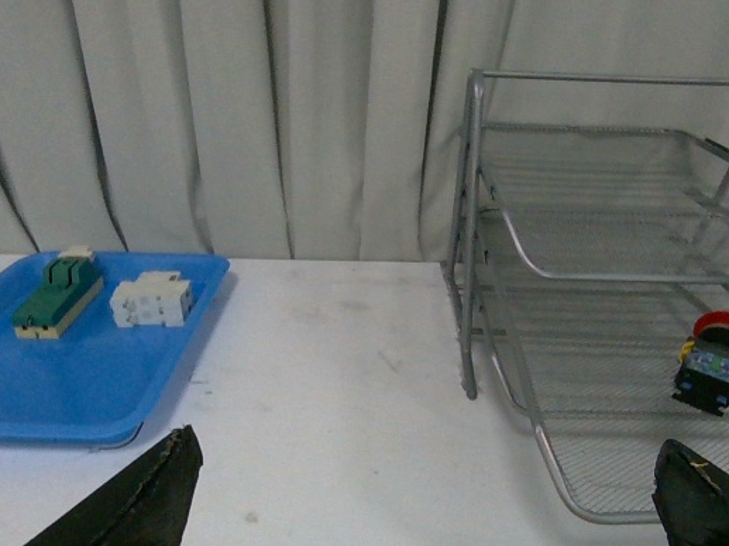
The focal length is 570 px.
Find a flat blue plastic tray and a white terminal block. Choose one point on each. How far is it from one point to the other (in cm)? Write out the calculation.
Flat blue plastic tray: at (59, 352), depth ≈ 56.9 cm
White terminal block: at (152, 301), depth ≈ 60.5 cm
Gap across the image ≈ 9.8 cm
Depth gap = 60.5 - 56.9 = 3.6 cm
Total distance = √(gap across the image² + depth gap²) = √(9.8² + 3.6²) = 10.4 cm
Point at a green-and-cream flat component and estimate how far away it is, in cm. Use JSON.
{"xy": [55, 291], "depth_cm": 64.0}
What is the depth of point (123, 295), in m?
0.606
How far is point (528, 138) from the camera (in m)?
0.644
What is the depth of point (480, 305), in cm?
59.0
